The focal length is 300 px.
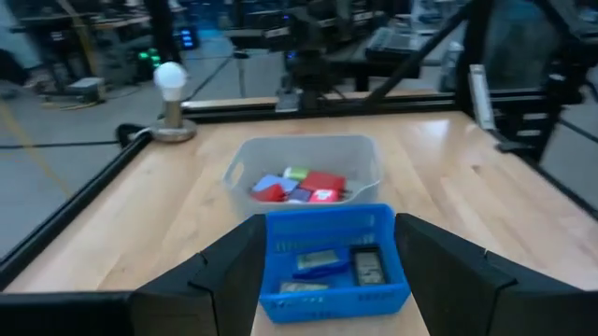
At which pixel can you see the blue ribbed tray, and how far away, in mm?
(333,259), 335 mm

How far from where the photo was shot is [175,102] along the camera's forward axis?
63.7 cm

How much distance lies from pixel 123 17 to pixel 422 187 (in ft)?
15.374

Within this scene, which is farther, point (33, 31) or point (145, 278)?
point (33, 31)

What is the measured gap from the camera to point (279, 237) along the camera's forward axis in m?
0.355

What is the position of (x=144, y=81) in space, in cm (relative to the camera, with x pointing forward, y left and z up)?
(426.3, 222.6, 127.2)

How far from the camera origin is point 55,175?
7.246 ft

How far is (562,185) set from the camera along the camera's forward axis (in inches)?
17.51

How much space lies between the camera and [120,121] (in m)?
3.071

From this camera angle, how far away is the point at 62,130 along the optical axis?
2994 mm

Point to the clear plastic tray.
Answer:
[304,163]

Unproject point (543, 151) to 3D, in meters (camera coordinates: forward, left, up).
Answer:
(0.748, -0.604, 0.049)

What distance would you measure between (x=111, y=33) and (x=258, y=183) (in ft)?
14.742

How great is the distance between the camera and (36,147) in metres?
2.659

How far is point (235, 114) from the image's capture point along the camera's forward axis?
0.739 metres

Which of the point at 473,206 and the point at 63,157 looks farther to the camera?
the point at 63,157

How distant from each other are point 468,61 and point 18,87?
15.803 ft

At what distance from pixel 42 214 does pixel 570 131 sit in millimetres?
3781

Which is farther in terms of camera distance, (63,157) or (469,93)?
(63,157)
